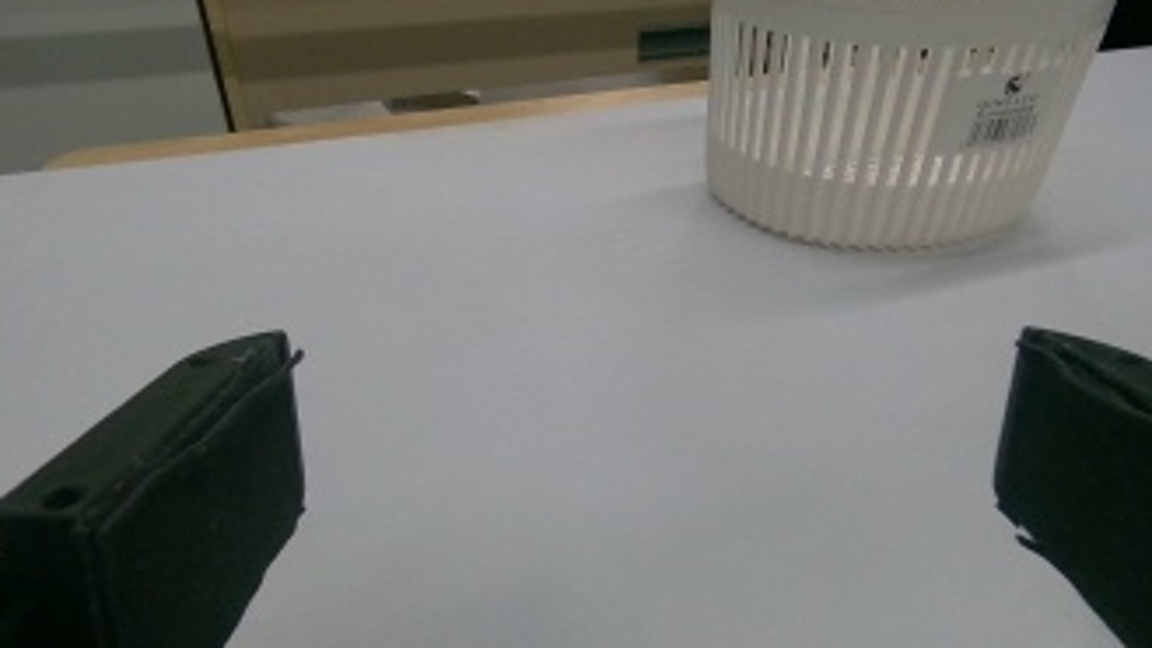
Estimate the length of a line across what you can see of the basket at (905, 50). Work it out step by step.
Real size: about 14.6 cm
Opposite edges: (715, 11), (1059, 140)
Size in pixels = sqrt((1059 - 715)^2 + (140 - 11)^2) = 367 px
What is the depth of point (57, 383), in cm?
23.9
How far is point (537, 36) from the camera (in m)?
1.491
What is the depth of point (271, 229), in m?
0.329
